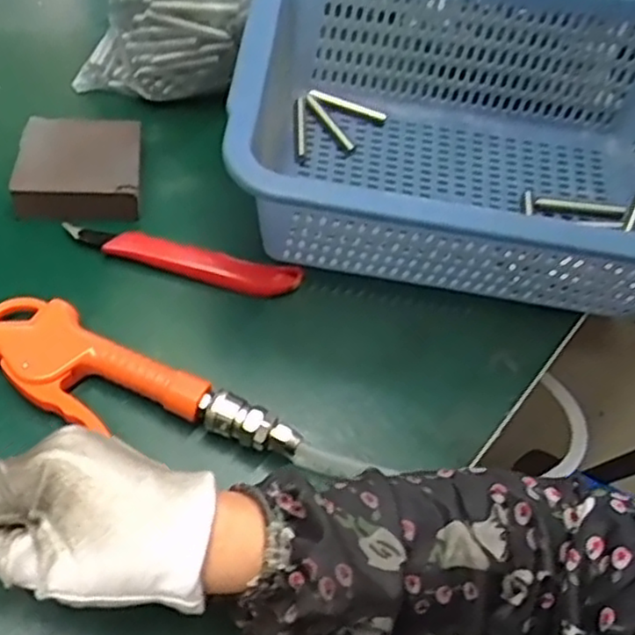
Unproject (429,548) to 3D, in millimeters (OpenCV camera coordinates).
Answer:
(45, 96, 294)

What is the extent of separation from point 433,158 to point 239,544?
366mm

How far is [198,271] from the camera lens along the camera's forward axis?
44.4 centimetres

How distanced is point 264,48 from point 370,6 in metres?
0.133

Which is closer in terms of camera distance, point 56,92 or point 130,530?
point 130,530

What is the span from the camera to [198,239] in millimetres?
615

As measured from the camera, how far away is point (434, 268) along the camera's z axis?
44.5 cm

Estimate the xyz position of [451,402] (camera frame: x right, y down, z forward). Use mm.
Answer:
(75, 52, 429)

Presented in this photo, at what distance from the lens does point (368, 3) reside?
1.714 ft

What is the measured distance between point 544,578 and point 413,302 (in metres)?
0.205

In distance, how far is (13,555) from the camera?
0.788 feet

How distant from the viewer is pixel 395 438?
16.18 inches

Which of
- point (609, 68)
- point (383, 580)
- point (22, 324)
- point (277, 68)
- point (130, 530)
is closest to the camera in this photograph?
point (130, 530)

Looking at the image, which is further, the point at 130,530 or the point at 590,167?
the point at 590,167

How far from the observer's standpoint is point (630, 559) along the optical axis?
0.962 feet

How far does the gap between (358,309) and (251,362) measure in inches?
2.94

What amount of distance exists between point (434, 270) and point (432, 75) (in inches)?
7.14

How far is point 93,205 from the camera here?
452 millimetres

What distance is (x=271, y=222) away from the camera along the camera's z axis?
42.3 centimetres

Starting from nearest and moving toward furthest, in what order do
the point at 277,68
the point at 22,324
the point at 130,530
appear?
the point at 130,530, the point at 22,324, the point at 277,68

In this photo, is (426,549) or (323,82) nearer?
(426,549)

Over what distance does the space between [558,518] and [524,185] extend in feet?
0.972

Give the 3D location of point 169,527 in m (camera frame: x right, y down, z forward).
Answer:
(-0.054, 0.078, 0.249)
